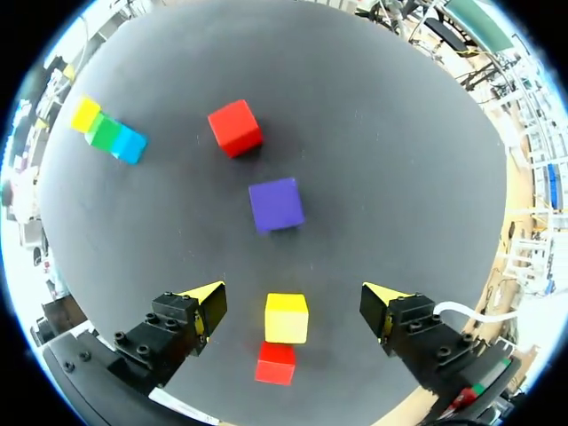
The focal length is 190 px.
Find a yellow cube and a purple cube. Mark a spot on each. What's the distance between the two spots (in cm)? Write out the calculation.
Yellow cube: pixel (287, 310), depth: about 11.9 cm
Purple cube: pixel (275, 200), depth: about 11.7 cm
Gap in the image plane: about 7.6 cm
Depth gap = 11.9 - 11.7 = 0.2 cm
Total distance = sqrt(gap in the image plane^2 + depth gap^2) = sqrt(7.6^2 + 0.2^2) = 7.6 cm
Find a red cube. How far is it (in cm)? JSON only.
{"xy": [233, 124], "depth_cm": 11.8}
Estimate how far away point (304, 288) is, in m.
0.147
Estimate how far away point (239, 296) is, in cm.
14.5
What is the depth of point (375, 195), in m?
0.149
